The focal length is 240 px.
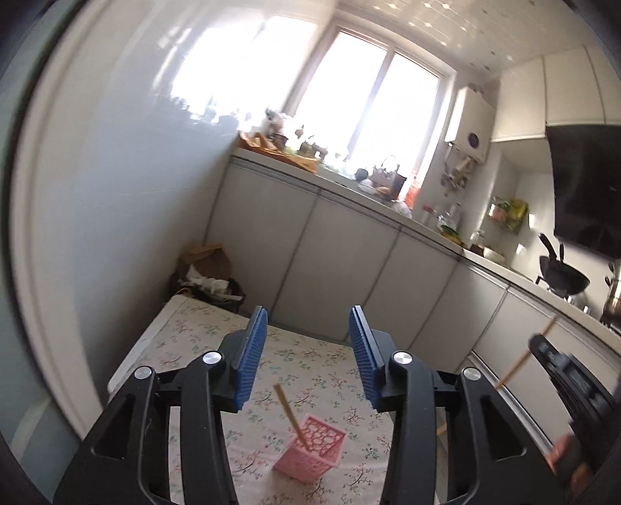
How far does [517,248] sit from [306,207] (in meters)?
1.428

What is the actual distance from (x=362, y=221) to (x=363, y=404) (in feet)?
2.412

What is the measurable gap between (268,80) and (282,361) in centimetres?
110.2

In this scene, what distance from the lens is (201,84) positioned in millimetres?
421

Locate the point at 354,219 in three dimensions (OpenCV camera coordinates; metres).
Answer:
(0.186, -0.152, 1.011)

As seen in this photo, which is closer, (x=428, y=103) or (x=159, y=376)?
(x=159, y=376)

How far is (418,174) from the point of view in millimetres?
1571

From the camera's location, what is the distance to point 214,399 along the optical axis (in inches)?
2.34

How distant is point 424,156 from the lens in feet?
5.120

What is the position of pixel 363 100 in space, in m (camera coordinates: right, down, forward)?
(0.384, -1.135, 1.464)

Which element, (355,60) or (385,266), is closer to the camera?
(385,266)

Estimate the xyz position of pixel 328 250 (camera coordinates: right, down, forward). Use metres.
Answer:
(0.074, -0.021, 1.040)

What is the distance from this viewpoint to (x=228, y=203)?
3.136 feet

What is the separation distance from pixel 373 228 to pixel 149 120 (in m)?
0.924

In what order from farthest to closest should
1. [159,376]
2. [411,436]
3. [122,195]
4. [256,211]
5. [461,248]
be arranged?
[461,248] → [256,211] → [122,195] → [159,376] → [411,436]

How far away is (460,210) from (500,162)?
497 millimetres

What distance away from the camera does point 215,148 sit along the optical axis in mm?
715

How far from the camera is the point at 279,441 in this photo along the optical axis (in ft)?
1.092

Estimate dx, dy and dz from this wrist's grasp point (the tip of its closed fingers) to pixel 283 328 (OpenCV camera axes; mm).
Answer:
(-136, 320, 1002)

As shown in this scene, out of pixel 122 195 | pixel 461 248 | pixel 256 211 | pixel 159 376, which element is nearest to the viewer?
pixel 159 376

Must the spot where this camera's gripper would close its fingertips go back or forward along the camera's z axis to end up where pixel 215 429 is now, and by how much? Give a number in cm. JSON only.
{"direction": "back", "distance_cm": 8.6}

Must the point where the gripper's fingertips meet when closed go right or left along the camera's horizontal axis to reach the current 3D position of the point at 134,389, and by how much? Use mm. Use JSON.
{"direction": "left", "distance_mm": 54}

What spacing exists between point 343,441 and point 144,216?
0.601 metres

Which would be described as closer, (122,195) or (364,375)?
(364,375)

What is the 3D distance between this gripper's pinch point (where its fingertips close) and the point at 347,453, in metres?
0.415

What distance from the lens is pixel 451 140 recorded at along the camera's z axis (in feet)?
4.421

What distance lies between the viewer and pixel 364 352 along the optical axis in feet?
0.278
